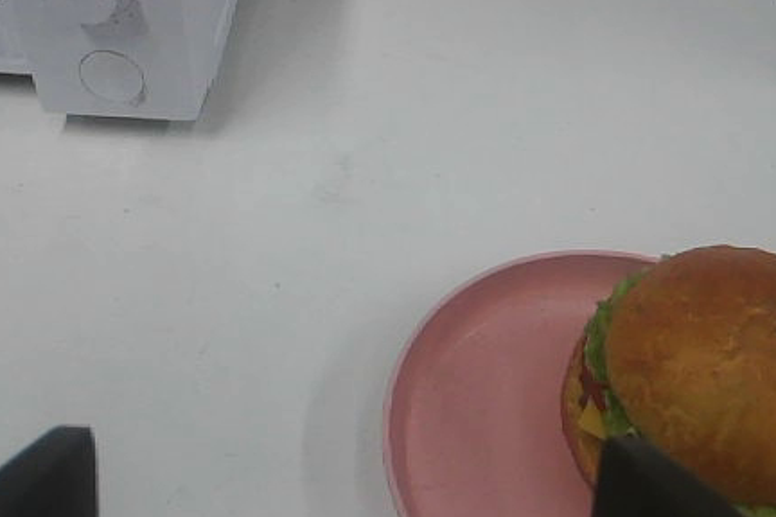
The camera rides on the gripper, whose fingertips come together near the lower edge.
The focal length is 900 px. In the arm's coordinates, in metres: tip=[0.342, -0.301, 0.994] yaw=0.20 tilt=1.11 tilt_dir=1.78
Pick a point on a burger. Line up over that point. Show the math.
Burger: at (731, 383)
Spot straight below the gripper: below the picture
Gap right in the picture ≈ 0.134 m
Gap up in the picture ≈ 0.124 m
Picture right, in the arm's axes = (cos(yaw), sin(yaw)) = (cos(0.20), sin(0.20)) = (0.980, 0.199)
Picture up, in the arm's axes = (-sin(yaw), cos(yaw)) = (-0.199, 0.980)
Move = gap right · picture right + gap up · picture up = 0.134 · (0.980, 0.199) + 0.124 · (-0.199, 0.980) = (0.107, 0.148) m
New position = tip + move = (0.342, -0.301) + (0.107, 0.148) = (0.449, -0.153) m
Distance to move = √(0.107² + 0.148²) = 0.183 m
Lined up already (within 0.02 m)? 0.183 ≥ 0.02, so no
